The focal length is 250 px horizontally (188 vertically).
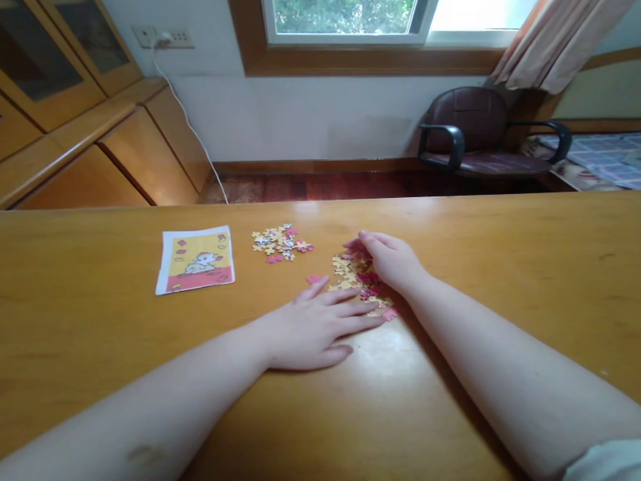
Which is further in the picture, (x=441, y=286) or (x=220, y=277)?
(x=220, y=277)

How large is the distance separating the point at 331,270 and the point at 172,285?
0.763ft

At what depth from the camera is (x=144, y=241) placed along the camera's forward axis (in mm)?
432

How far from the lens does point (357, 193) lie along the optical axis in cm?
169.8

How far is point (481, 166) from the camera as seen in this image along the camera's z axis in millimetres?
1211

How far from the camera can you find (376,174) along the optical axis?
6.159 feet

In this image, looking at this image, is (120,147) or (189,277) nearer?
(189,277)

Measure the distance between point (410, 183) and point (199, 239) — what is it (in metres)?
1.696

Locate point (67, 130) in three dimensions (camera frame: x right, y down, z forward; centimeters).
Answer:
(-74.0, -43.0, 72.2)

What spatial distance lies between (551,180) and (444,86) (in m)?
0.912

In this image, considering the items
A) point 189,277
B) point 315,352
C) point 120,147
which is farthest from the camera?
point 120,147

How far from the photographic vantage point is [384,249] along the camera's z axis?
0.331 meters

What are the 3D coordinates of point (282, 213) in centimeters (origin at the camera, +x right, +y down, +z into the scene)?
(-7.5, -6.9, 49.1)

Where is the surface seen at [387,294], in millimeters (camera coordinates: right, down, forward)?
(96, 101, 362)

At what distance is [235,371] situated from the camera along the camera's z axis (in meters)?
0.235

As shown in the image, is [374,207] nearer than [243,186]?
Yes

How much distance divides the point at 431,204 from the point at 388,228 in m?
0.133

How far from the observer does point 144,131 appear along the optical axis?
98.4cm

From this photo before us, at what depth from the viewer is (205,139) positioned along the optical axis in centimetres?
145.2

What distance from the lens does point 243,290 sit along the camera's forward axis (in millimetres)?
363

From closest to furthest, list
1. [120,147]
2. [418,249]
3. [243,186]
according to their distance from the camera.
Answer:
[418,249] → [120,147] → [243,186]

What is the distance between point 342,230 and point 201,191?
1.342m

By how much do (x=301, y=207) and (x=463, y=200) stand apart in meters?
0.330
